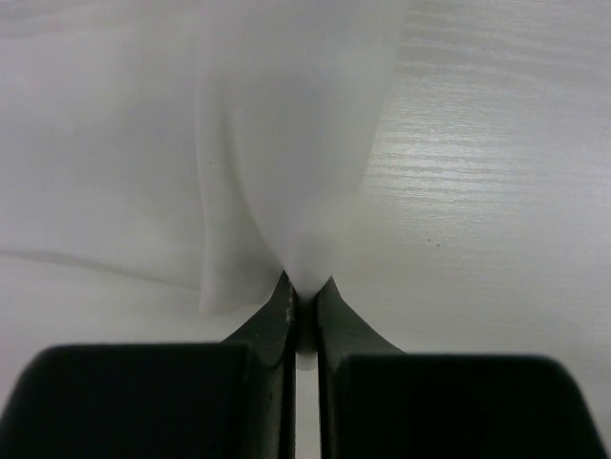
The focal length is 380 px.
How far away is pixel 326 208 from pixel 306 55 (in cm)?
6.0

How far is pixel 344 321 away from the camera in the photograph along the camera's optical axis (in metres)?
0.094

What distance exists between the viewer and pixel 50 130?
0.496 ft

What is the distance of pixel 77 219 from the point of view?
16.7 centimetres

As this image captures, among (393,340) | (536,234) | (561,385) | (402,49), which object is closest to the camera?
(561,385)

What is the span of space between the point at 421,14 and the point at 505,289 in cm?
12.1

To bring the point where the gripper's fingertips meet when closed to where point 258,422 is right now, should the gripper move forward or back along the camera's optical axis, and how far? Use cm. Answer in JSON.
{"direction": "back", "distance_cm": 10.3}

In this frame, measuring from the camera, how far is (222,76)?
141 mm

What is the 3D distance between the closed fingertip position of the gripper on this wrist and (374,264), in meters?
0.036

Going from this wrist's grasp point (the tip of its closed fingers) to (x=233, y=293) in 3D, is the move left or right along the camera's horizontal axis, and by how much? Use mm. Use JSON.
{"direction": "left", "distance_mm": 36}

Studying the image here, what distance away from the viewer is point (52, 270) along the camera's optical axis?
0.180 m

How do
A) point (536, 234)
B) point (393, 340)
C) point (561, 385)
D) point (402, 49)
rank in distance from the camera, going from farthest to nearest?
point (393, 340) → point (536, 234) → point (402, 49) → point (561, 385)

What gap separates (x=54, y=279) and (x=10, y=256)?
0.022 metres

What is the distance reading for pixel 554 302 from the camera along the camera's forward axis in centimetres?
17.1

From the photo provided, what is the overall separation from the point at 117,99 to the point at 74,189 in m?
0.046

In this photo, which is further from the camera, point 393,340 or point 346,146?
point 393,340

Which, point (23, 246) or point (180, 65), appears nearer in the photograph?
point (180, 65)

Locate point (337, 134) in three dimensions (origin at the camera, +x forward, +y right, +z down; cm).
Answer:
(14.7, 1.0, -3.8)

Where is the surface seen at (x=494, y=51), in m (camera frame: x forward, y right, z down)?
(0.131, 0.065, -0.064)

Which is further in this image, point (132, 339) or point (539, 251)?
point (132, 339)

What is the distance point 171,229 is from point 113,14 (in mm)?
85

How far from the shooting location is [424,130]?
14.4cm

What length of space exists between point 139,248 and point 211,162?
5.5 centimetres

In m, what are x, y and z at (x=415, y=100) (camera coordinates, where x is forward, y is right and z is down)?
(0.139, 0.039, -0.049)

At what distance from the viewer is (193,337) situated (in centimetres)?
19.1

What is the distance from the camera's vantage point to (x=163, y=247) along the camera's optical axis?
0.560ft

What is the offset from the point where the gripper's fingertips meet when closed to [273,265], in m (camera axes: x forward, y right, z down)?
(0.023, -0.015, -0.003)
